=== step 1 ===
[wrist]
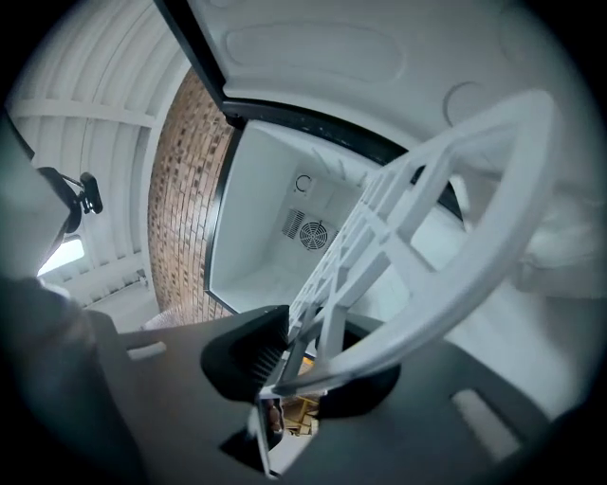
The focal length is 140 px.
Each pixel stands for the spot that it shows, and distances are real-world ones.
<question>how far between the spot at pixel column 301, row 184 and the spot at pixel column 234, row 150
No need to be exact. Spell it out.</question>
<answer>twenty-two centimetres</answer>
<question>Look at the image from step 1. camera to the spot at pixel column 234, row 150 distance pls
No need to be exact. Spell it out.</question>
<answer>twenty centimetres</answer>
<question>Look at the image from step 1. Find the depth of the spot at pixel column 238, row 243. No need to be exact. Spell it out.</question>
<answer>thirty-two centimetres</answer>
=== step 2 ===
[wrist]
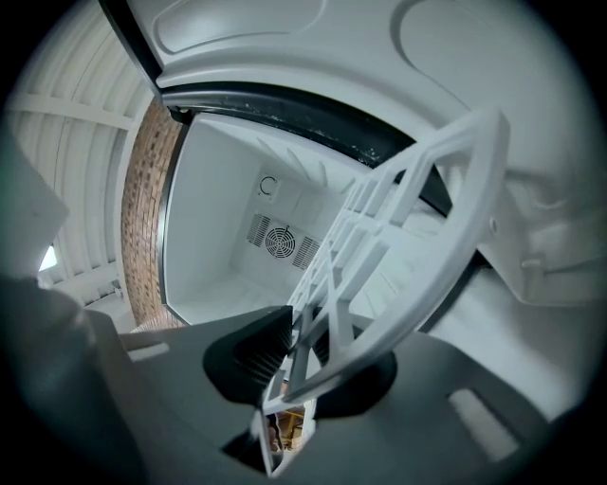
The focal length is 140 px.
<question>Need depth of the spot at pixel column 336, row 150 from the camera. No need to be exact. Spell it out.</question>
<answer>twelve centimetres</answer>
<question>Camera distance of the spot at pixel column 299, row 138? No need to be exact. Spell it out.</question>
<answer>thirteen centimetres</answer>
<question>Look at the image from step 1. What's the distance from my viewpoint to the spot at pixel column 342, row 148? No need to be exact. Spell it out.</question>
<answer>sixteen centimetres</answer>
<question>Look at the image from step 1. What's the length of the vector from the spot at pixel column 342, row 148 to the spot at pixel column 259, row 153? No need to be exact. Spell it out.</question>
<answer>fifteen centimetres</answer>
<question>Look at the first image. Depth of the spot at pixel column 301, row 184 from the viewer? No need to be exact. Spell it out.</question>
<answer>thirty-nine centimetres</answer>
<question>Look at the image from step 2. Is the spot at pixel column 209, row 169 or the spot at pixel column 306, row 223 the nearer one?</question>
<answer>the spot at pixel column 209, row 169</answer>
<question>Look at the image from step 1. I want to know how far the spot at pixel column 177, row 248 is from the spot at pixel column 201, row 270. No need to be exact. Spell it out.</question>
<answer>twenty-eight centimetres</answer>
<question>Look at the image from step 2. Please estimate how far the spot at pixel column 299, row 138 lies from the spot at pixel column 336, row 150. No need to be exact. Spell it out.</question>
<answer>four centimetres</answer>
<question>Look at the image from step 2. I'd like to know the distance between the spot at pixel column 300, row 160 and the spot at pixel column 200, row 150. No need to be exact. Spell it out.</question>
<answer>sixteen centimetres</answer>
